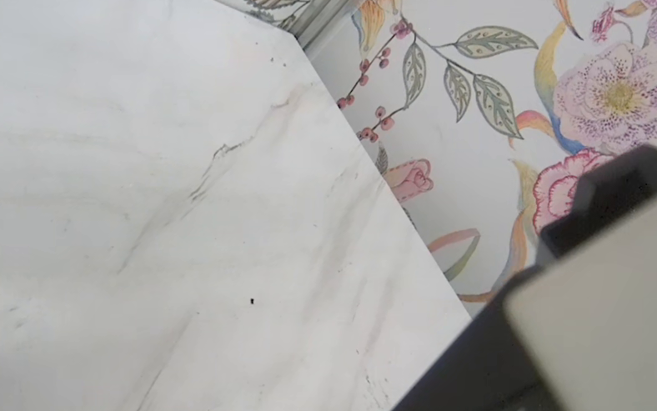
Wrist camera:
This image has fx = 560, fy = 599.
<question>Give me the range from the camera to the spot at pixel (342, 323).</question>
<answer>The camera is 44.8 centimeters from the spot at pixel (342, 323).</answer>
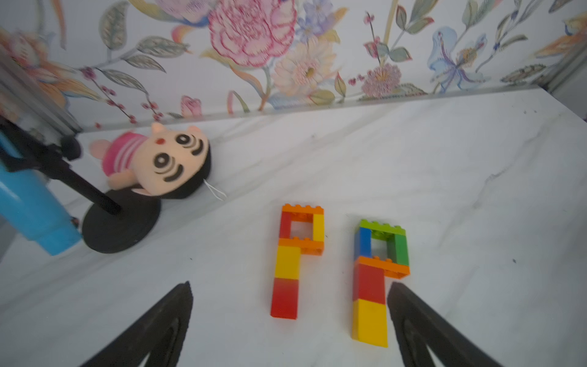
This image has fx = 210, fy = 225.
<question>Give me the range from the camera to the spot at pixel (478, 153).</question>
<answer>The camera is 40.7 centimeters from the spot at pixel (478, 153).</answer>
